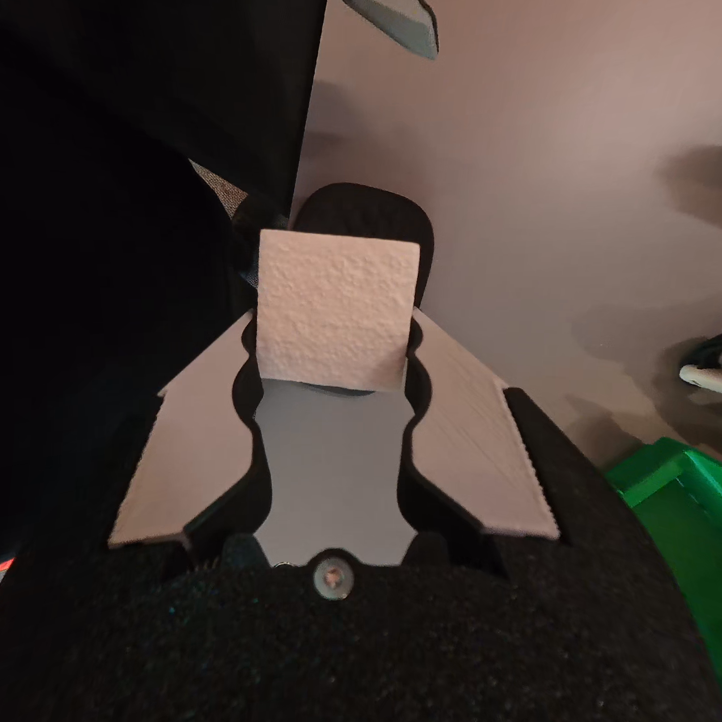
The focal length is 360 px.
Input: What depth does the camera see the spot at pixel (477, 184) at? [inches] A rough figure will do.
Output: The camera sees the spot at pixel (477, 184) at a depth of 12 in.
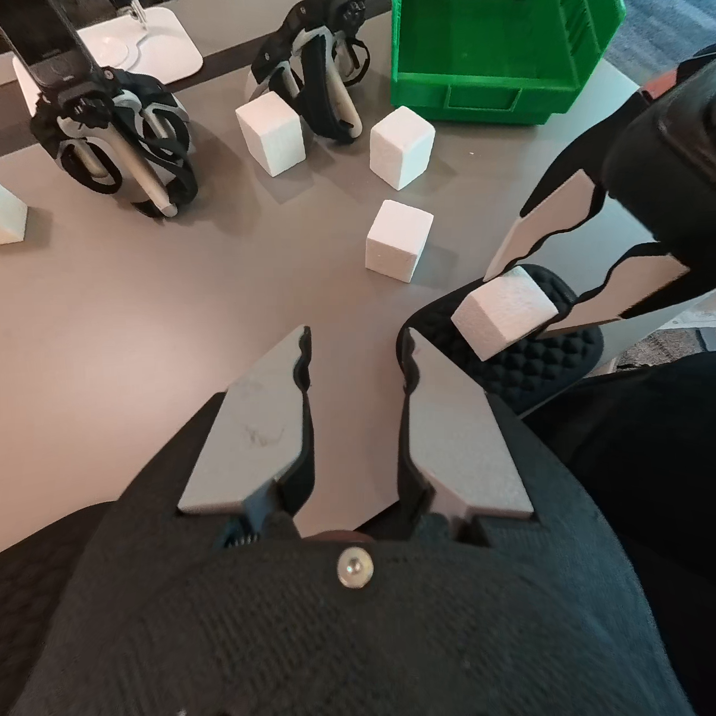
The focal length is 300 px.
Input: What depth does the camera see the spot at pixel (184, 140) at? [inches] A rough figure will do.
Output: The camera sees the spot at pixel (184, 140) at a depth of 13 in.
